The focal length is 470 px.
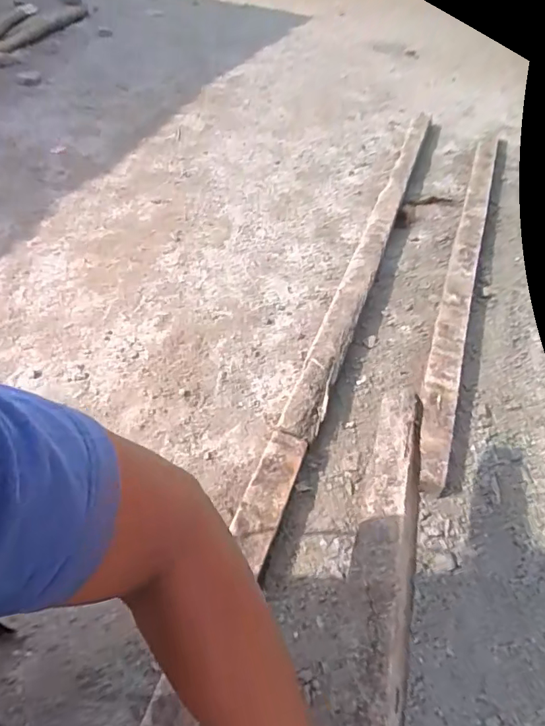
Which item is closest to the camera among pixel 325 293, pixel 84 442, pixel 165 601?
pixel 84 442

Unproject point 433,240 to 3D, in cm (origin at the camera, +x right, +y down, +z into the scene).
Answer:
(39.9, -30.4, 117.7)

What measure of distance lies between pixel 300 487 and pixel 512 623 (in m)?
0.313

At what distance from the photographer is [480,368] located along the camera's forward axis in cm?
88.9

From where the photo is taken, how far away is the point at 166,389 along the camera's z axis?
821 mm

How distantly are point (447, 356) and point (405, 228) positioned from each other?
0.478 metres

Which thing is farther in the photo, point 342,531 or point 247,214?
point 247,214

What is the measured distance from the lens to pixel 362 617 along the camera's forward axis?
1.372 feet

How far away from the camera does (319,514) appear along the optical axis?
675mm

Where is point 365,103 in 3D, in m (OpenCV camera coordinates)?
(0.355, -0.991, 1.803)

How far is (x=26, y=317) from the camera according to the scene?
3.042 ft

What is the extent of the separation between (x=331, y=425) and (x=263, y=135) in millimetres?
1067

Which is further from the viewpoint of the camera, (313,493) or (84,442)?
(313,493)

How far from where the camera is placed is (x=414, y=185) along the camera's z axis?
1340mm

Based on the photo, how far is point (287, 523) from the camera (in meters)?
0.665

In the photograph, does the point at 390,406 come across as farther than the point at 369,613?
Yes

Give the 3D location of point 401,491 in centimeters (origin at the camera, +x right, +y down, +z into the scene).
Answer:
(13.1, 13.1, 48.2)

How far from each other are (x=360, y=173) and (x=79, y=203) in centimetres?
79.0

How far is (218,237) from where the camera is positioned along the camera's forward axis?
113.3 cm

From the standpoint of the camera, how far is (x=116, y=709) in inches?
20.25

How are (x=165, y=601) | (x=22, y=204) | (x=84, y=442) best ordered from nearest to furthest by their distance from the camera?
1. (x=84, y=442)
2. (x=165, y=601)
3. (x=22, y=204)

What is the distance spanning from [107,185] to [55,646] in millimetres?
1099

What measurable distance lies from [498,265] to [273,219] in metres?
0.552
